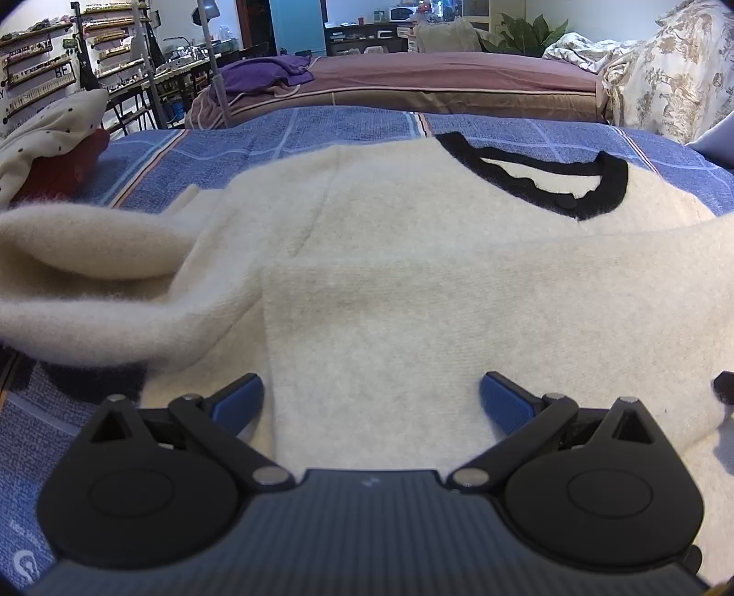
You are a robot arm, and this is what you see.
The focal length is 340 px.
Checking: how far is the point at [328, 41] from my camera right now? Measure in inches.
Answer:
Its depth is about 149.7 in.
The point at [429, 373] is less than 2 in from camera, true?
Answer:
no
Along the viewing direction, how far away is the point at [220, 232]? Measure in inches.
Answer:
7.4 in from the camera.
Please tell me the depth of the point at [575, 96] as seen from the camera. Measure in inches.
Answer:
Looks like 29.1 in.
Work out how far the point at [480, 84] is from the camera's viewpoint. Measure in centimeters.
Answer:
It's 73.0 cm away.
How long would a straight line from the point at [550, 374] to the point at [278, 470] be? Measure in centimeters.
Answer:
My estimate is 12.9 cm.
